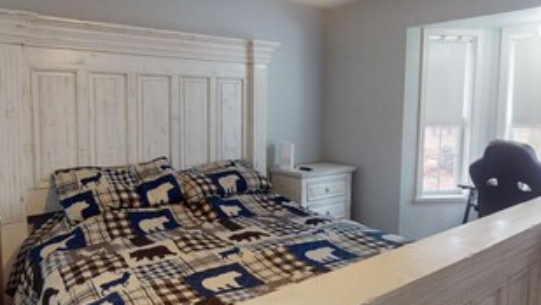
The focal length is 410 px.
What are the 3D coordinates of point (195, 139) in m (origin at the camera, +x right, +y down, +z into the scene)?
(-0.60, -0.11, 3.11)

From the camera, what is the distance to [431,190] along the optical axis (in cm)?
391

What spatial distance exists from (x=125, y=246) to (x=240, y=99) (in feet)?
5.62

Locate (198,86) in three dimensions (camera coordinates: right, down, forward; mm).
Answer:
(-569, -510, 3096)

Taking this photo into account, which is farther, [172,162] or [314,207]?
[314,207]

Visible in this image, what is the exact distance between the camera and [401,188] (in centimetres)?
370

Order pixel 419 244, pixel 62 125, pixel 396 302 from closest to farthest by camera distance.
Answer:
pixel 396 302 < pixel 419 244 < pixel 62 125

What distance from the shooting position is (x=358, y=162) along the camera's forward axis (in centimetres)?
396

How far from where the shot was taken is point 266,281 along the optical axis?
1.73m

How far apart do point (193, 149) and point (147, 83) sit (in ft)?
2.01

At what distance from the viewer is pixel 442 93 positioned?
3806 mm

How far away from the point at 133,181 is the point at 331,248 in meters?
1.28

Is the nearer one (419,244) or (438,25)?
(419,244)

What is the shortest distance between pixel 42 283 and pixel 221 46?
2092 millimetres

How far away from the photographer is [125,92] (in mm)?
2732

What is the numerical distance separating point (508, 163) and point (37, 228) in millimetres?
3069

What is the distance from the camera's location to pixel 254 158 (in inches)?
136

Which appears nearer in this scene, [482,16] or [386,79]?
[482,16]

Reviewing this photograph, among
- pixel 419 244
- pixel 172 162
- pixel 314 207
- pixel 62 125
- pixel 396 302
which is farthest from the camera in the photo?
pixel 314 207

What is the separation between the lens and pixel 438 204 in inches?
152

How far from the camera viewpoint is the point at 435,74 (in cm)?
377

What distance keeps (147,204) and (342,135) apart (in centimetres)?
221

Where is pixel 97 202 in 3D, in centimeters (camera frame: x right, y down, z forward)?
(-102, 29, 230)
